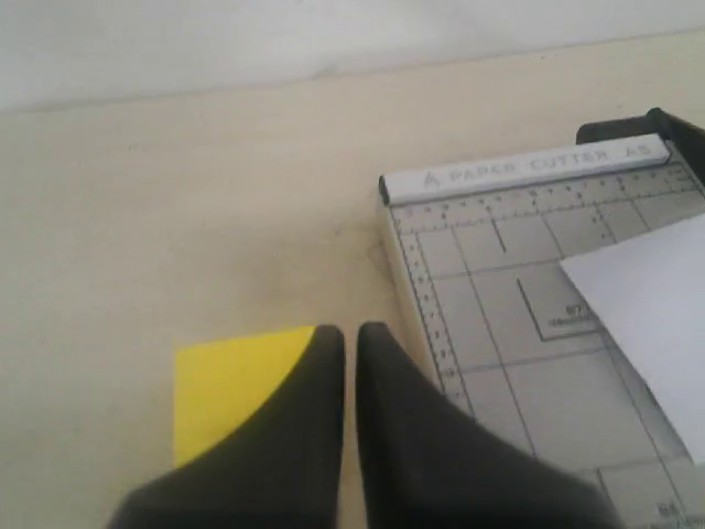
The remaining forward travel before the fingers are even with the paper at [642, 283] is 151 millimeters.
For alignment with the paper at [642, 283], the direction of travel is right.
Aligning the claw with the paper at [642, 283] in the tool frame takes 146 millimeters right and 46 millimeters down.
